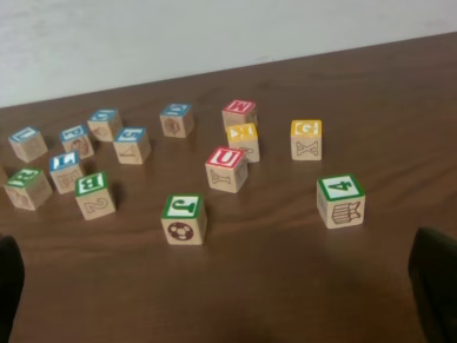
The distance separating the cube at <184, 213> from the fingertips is twenty-two centimetres.
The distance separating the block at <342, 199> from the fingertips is twenty-three centimetres.
